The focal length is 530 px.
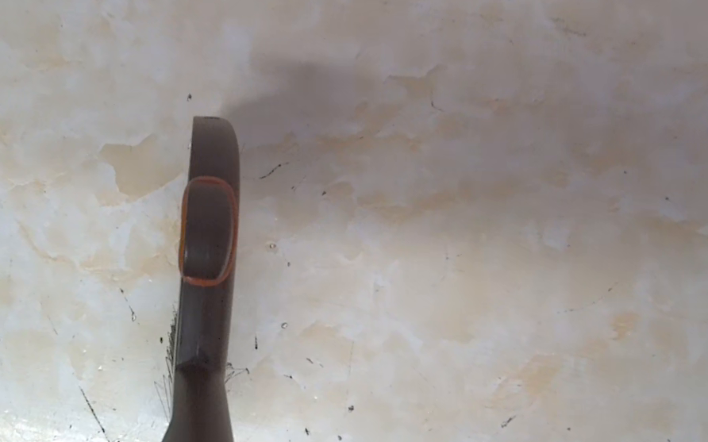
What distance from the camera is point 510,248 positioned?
30.7cm

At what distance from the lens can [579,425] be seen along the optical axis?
311mm

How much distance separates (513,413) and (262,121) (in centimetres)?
19.4

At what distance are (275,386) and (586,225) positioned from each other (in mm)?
176

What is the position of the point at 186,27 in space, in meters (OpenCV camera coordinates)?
(-0.087, -0.093, 0.274)

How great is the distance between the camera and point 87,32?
10.32 inches

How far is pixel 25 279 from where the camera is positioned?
0.810ft

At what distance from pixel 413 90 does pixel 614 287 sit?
140mm

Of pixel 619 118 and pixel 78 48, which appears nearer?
pixel 78 48

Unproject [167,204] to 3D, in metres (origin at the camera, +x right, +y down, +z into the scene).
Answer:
(-0.097, -0.009, 0.267)

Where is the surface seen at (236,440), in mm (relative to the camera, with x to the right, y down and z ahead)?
(-62, 109, 269)

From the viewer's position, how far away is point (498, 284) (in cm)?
30.5

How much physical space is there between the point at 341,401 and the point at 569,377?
0.118 metres

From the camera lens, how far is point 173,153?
26.9 cm

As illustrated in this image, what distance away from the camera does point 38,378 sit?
24.6 cm

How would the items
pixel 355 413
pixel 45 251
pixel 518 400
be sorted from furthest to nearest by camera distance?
pixel 518 400 → pixel 355 413 → pixel 45 251

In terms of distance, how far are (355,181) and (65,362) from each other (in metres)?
0.177

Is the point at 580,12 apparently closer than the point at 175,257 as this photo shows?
No

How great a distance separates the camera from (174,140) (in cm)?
27.0

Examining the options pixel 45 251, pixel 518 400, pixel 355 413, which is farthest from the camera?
pixel 518 400

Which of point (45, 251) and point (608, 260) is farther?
point (608, 260)

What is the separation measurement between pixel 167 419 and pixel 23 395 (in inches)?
3.12

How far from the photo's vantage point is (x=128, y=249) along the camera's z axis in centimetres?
26.1
